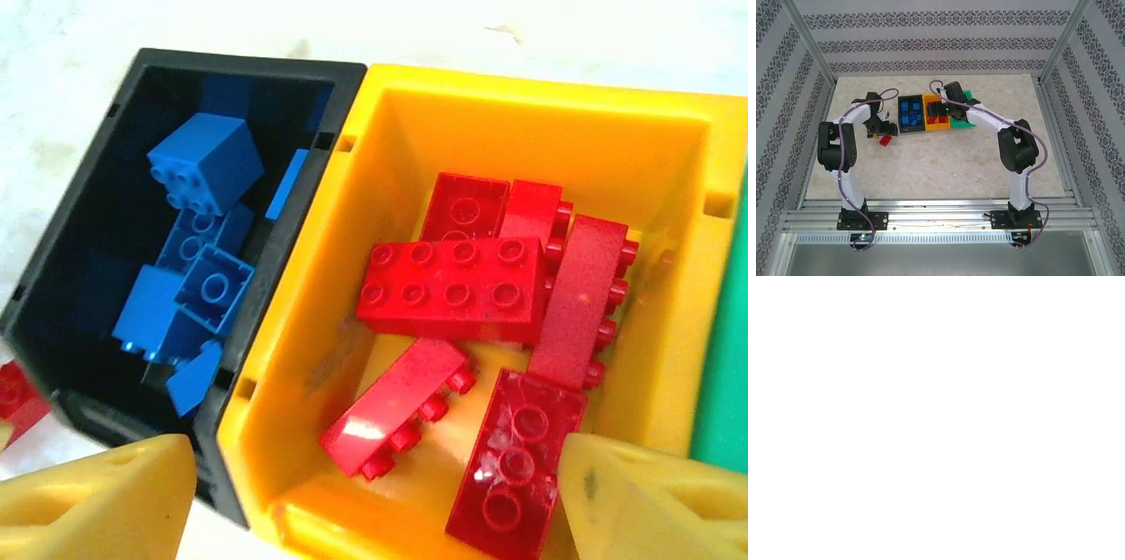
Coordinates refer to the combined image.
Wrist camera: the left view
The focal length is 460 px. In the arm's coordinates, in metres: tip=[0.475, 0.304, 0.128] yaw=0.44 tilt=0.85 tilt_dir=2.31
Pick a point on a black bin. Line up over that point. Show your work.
Black bin: pixel (251, 65)
Going straight down, the gripper lands at: (458, 456)
Error right in the image ≈ -0.063 m
Error up in the image ≈ 0.153 m
Image right, in the arm's axes = (cos(yaw), sin(yaw)) = (cos(0.44), sin(0.44)) = (0.905, 0.426)
Image up, in the arm's axes = (-sin(yaw), cos(yaw)) = (-0.426, 0.905)
Move = error right × image right + error up × image up = -0.063 × (0.905, 0.426) + 0.153 × (-0.426, 0.905) = (-0.122, 0.112) m
Goal = tip + move = (0.475, 0.304) + (-0.122, 0.112) = (0.353, 0.416) m
Distance to move = √((-0.122)² + 0.112²) = 0.166 m
Lined up to begin with (within 0.02 m)? 0.166 ≥ 0.02, so no
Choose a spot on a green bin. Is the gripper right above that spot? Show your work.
Green bin: pixel (727, 386)
Going straight down, the gripper lands at: (458, 456)
Error right in the image ≈ 0.076 m
Error up in the image ≈ 0.015 m
Image right, in the arm's axes = (cos(yaw), sin(yaw)) = (cos(0.44), sin(0.44)) = (0.905, 0.426)
Image up, in the arm's axes = (-sin(yaw), cos(yaw)) = (-0.426, 0.905)
Move = error right × image right + error up × image up = 0.076 × (0.905, 0.426) + 0.015 × (-0.426, 0.905) = (0.062, 0.046) m
Goal = tip + move = (0.475, 0.304) + (0.062, 0.046) = (0.537, 0.350) m
Distance to move = √(0.062² + 0.046²) = 0.077 m
Lined up (within 0.02 m)? 0.077 ≥ 0.02, so no
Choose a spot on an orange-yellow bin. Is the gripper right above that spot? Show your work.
Orange-yellow bin: pixel (526, 92)
Going straight down, the gripper lands at: (458, 456)
Error right in the image ≈ 0.042 m
Error up in the image ≈ 0.110 m
Image right, in the arm's axes = (cos(yaw), sin(yaw)) = (cos(0.44), sin(0.44)) = (0.905, 0.426)
Image up, in the arm's axes = (-sin(yaw), cos(yaw)) = (-0.426, 0.905)
Move = error right × image right + error up × image up = 0.042 × (0.905, 0.426) + 0.110 × (-0.426, 0.905) = (-0.009, 0.117) m
Goal = tip + move = (0.475, 0.304) + (-0.009, 0.117) = (0.466, 0.421) m
Distance to move = √((-0.009)² + 0.117²) = 0.117 m
Lined up (within 0.02 m)? 0.117 ≥ 0.02, so no
